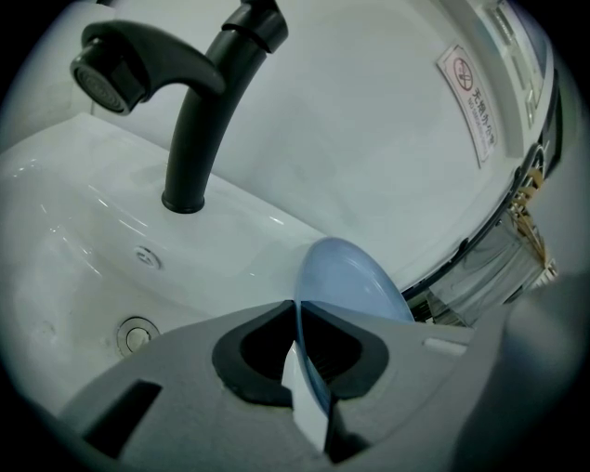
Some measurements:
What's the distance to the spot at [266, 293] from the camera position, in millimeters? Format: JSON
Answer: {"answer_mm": 139}
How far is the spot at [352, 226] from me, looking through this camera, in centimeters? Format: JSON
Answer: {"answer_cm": 26.2}
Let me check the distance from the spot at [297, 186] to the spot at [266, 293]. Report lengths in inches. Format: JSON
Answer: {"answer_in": 6.3}
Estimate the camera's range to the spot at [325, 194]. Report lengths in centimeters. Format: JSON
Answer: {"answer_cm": 22.2}
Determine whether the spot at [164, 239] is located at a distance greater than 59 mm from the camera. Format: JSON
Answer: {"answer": true}
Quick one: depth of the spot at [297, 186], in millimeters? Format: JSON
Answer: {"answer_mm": 213}
